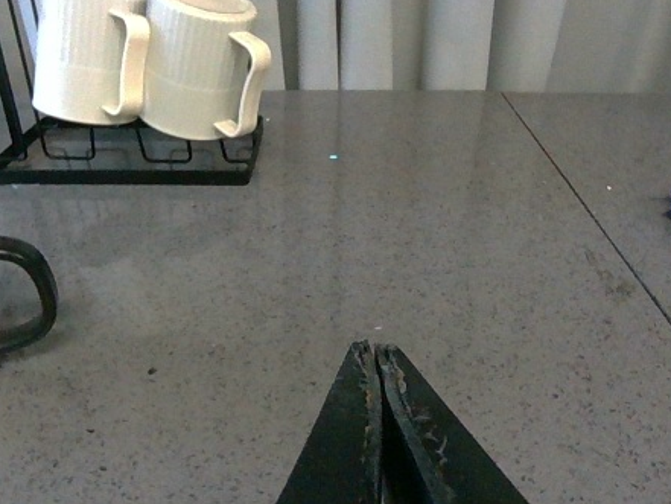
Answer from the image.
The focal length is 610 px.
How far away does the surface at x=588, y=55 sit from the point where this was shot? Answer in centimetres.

72.8 centimetres

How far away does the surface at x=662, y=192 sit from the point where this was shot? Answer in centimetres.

50.2 centimetres

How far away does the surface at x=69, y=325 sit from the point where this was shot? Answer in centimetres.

34.9 centimetres

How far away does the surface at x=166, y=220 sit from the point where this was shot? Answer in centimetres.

45.4 centimetres

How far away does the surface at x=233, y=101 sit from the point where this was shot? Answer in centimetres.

45.3 centimetres

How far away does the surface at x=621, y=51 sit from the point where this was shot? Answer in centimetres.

72.7 centimetres

